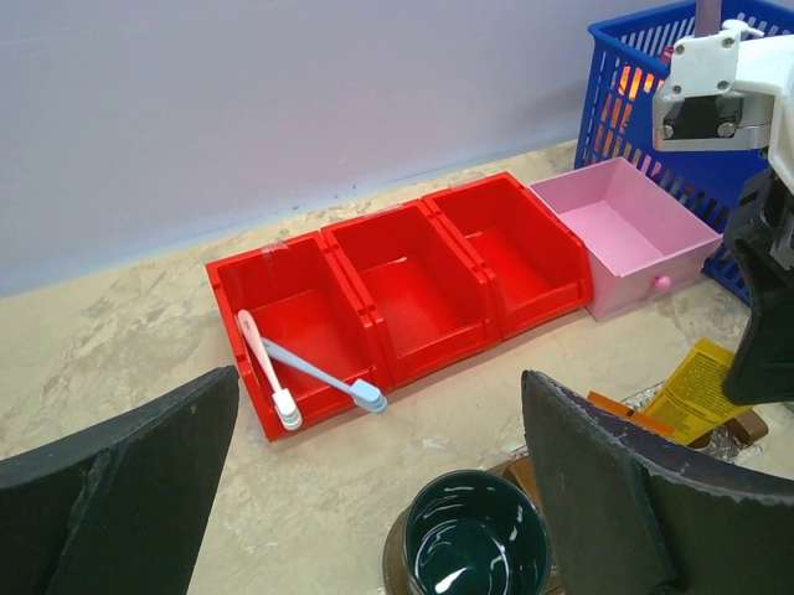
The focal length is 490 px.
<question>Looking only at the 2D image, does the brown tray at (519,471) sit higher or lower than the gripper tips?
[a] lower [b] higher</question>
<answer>a</answer>
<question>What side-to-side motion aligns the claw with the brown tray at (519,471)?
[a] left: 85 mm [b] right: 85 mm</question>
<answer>b</answer>
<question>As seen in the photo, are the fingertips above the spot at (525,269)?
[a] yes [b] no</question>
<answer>b</answer>
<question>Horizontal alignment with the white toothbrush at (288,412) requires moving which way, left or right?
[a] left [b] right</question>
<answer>a</answer>
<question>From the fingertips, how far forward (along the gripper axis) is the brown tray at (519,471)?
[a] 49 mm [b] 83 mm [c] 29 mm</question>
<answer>a</answer>
